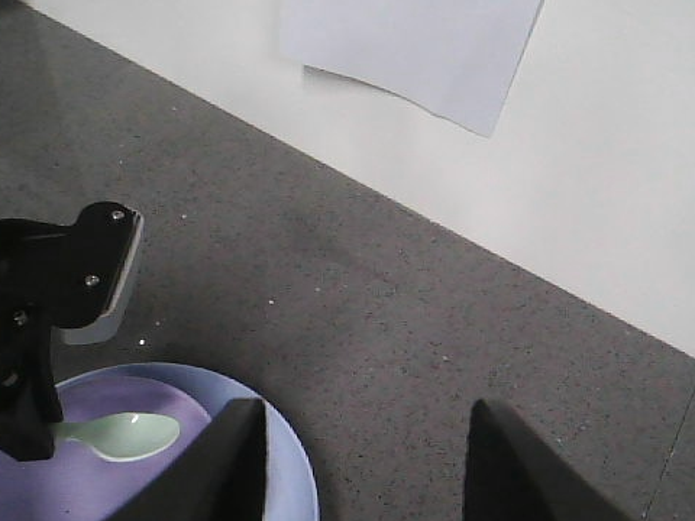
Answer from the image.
- Need the closer of the point at (x=488, y=295) and the point at (x=571, y=109) to the camera. Reply in plain English.
- Depth-wise, of the point at (x=488, y=295) and the point at (x=571, y=109), the nearer is the point at (x=571, y=109).
- What's the camera's distance to the point at (x=433, y=491) (mm)? Reply in plain English.
- The point at (x=433, y=491) has a depth from the camera of 494 mm.
- Find the distance between the point at (x=574, y=58) and the camera. Measure in mm. Reply in plain English.
- From the viewpoint of this photo, the point at (x=574, y=58) is 524 mm away.
- How far does the point at (x=433, y=491) sit from the point at (x=448, y=375) (mm)? Reply in plain English.
- The actual distance between the point at (x=448, y=375) and the point at (x=433, y=491) is close to 101 mm.
- dist the point at (x=527, y=298) to the point at (x=511, y=300) (mm)? Reply in plain English.
- The straight-line distance between the point at (x=527, y=298) and the point at (x=511, y=300) is 16 mm.
- Tell me the distance between the camera and the point at (x=448, y=375). Measure in mm. Reply in plain English.
- Looking through the camera, the point at (x=448, y=375) is about 565 mm away.
